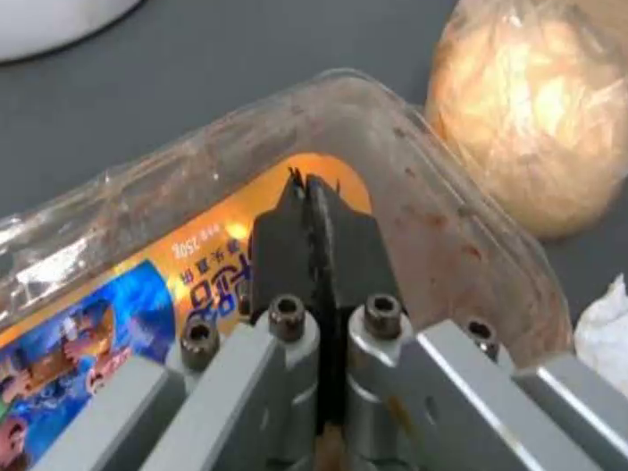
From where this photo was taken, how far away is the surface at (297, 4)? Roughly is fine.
About 27 cm
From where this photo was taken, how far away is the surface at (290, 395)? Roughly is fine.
About 9 cm
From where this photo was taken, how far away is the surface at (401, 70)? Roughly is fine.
About 24 cm
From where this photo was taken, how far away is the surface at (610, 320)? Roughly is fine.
About 16 cm
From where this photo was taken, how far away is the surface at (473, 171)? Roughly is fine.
About 17 cm
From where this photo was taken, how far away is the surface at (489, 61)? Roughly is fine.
About 16 cm
